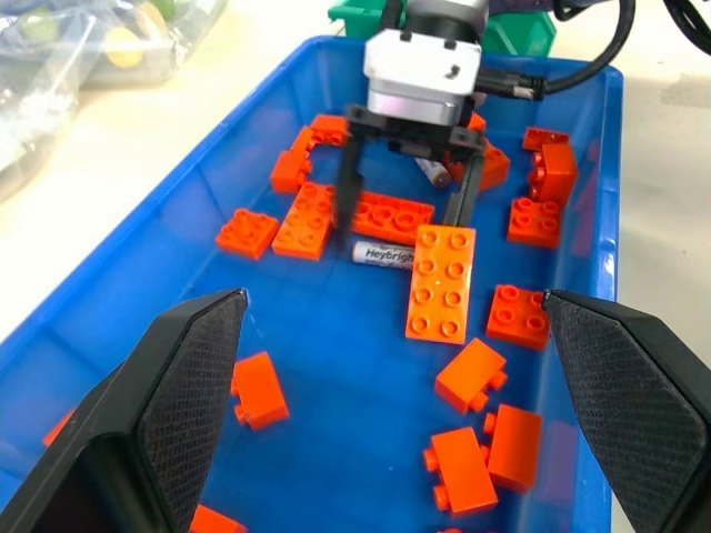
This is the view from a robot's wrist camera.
Please report the distance between the lens and pixel (254, 307).
~9.9 inches
If I'm looking through this camera, how far away is pixel (259, 432)?
~8.1 inches
Tell me whether pixel (666, 91) is closer to the camera than pixel (551, 310). Answer yes or no.
No
Is the gap between the camera and pixel (82, 84) smaller than 8 inches? Answer yes or no.
No
So how far away from us is pixel (71, 59) in this picture?
~15.3 inches
